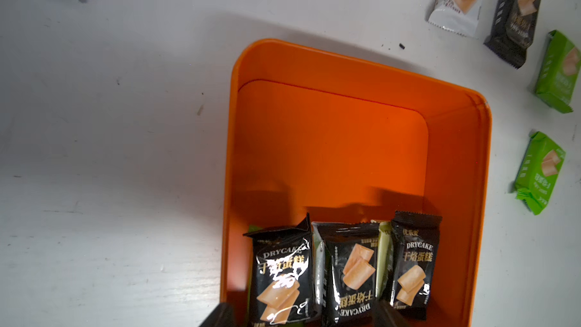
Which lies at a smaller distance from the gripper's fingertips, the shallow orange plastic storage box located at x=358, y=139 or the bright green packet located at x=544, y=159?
The shallow orange plastic storage box.
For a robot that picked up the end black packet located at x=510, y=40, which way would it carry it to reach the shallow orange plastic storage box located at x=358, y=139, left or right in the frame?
Left.
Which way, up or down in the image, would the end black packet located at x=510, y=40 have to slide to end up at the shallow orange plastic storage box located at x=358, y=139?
Down.
